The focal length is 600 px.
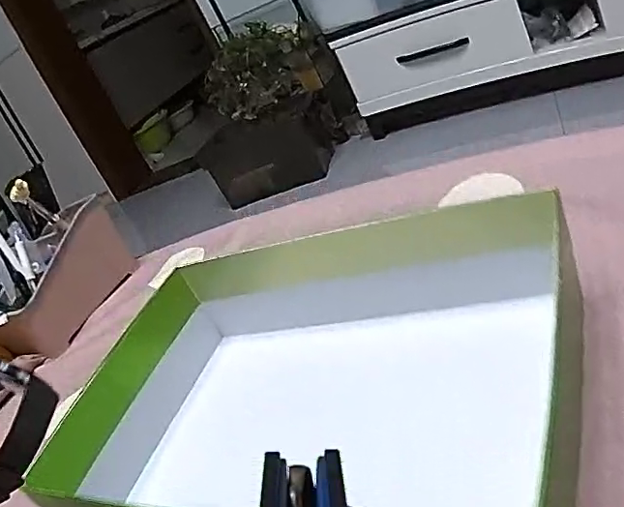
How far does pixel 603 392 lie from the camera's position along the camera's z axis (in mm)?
268

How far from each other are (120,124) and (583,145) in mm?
2835

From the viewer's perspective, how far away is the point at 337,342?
400 millimetres

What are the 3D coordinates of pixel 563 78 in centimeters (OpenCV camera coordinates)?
(78.9, -56.8, 171.6)

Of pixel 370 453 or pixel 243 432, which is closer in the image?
pixel 370 453

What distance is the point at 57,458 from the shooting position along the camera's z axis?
313 millimetres

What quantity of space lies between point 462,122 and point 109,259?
1438mm

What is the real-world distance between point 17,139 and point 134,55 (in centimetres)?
92.3

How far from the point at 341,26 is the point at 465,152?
577 mm

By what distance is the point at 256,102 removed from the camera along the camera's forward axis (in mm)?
2087

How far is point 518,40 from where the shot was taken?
1.661 meters

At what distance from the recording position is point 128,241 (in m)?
2.319

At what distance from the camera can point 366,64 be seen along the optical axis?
6.030 feet

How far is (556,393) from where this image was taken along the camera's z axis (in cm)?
19.5

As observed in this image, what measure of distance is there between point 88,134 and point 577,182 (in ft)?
8.878

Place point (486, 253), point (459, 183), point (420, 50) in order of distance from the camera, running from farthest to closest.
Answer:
point (420, 50), point (459, 183), point (486, 253)

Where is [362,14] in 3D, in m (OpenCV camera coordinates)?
(0.158, -0.761, 1.779)

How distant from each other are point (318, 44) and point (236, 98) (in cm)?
35.0

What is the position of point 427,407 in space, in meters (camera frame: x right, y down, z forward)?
(0.063, 0.084, 0.315)

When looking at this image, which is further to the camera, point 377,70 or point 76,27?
point 76,27

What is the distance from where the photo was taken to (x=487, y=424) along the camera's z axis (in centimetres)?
28.5

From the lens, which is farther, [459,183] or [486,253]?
[459,183]

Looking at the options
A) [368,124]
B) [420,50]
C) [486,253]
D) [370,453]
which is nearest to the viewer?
[370,453]
